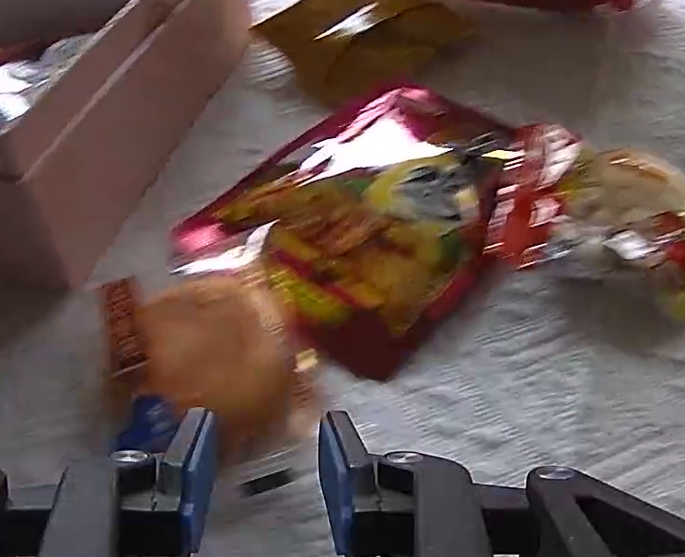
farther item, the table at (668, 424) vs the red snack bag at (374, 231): The red snack bag
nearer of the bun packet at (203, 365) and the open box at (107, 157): The bun packet
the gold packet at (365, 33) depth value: 29.5 centimeters
